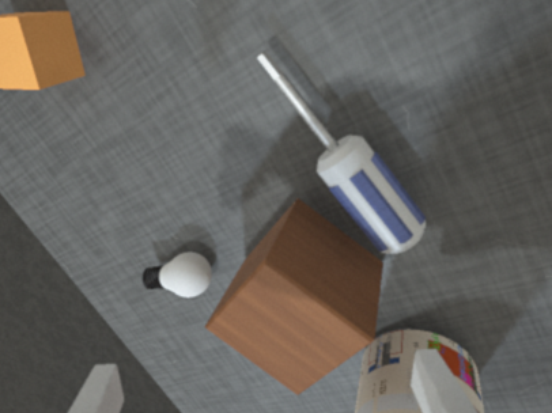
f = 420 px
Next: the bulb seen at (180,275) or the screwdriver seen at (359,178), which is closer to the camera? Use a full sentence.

Of the bulb seen at (180,275) and the screwdriver seen at (359,178), the shallower in depth is the screwdriver.

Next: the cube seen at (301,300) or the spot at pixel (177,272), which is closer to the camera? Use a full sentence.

Of the cube seen at (301,300) and the spot at pixel (177,272), the shallower in depth is the cube seen at (301,300).

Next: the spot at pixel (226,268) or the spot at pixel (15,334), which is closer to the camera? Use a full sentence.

Of the spot at pixel (226,268) and the spot at pixel (15,334), the shallower in depth is the spot at pixel (226,268).

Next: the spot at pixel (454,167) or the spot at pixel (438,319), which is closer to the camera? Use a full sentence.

Of the spot at pixel (454,167) and the spot at pixel (438,319), the shallower in depth is the spot at pixel (454,167).

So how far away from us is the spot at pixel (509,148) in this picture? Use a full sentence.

The spot at pixel (509,148) is at a depth of 0.148 m.

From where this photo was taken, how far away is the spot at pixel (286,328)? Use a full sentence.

The spot at pixel (286,328) sits 0.156 m from the camera.

